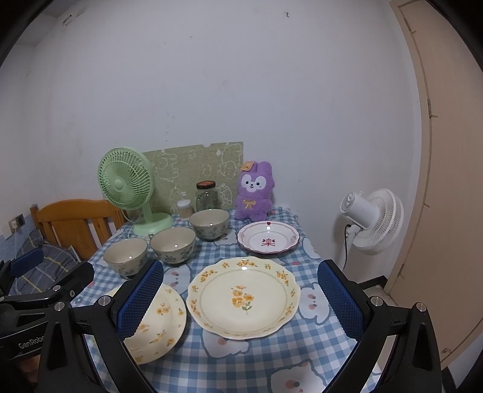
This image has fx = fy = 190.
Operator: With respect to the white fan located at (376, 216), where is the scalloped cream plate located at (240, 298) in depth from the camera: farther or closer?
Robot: closer
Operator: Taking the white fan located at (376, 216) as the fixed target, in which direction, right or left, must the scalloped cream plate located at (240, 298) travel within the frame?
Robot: right
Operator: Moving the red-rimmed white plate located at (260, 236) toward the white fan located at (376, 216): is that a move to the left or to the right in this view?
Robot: right
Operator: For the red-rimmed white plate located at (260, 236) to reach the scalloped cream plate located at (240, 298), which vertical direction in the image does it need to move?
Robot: down
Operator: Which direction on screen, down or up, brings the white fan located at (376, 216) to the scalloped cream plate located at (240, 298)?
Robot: down
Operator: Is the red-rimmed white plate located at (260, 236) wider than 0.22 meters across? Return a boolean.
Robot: False
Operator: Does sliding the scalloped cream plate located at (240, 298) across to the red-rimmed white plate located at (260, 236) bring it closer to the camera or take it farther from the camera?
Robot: farther
